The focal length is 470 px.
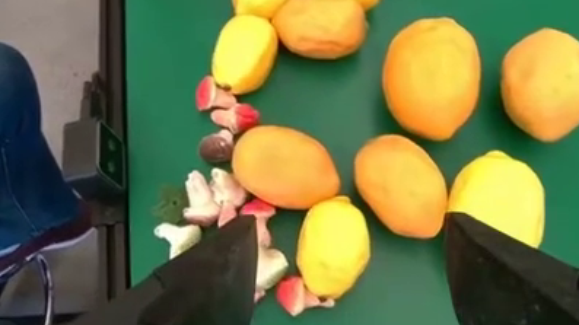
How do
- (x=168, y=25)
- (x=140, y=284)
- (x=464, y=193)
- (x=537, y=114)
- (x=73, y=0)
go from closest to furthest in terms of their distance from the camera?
(x=140, y=284) → (x=464, y=193) → (x=537, y=114) → (x=168, y=25) → (x=73, y=0)

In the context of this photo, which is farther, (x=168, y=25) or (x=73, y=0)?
(x=73, y=0)

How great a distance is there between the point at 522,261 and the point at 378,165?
0.26 meters

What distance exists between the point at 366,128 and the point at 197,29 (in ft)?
0.61

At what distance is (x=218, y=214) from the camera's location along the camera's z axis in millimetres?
360

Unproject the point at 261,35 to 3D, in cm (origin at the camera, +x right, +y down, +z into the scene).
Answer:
(-2.2, -10.5, 39.5)

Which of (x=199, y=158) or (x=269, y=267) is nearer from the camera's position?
(x=269, y=267)

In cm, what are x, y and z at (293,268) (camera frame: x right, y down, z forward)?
(0.4, 7.9, 35.7)

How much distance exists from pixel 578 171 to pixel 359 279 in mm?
205

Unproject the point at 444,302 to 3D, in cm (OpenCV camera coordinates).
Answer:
(11.3, 10.2, 34.6)

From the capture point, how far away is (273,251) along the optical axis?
346 mm

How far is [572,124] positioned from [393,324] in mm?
207

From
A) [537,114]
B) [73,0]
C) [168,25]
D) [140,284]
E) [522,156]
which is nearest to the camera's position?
[140,284]

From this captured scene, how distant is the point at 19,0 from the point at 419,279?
181.1cm

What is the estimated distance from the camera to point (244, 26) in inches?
15.67

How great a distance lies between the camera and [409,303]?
346 mm

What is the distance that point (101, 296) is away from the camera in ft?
1.16

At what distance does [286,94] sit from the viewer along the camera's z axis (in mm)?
419

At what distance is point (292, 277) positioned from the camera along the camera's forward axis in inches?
13.64

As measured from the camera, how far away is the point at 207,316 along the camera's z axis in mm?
70

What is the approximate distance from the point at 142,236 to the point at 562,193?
1.098ft

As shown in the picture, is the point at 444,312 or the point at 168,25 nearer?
the point at 444,312

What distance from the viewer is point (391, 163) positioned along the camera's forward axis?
33.3 cm
